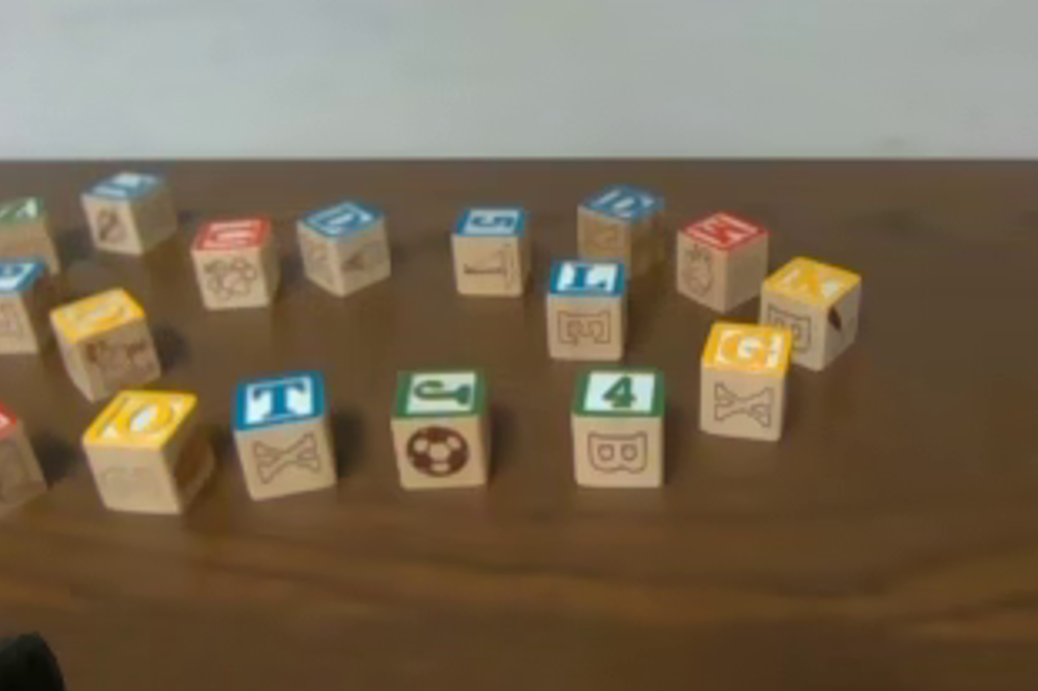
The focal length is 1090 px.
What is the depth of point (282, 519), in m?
0.367
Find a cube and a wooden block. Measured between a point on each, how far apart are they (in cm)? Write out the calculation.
Cube: at (282, 408), depth ≈ 37.0 cm
Wooden block: at (445, 412), depth ≈ 36.7 cm
Gap across the image ≈ 5.6 cm
Depth gap = 37.0 − 36.7 = 0.3 cm
Straight-line distance = √(gap across the image² + depth gap²) = √(5.6² + 0.3²) = 5.6 cm
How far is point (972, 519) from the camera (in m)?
0.356
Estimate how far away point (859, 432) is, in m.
0.399
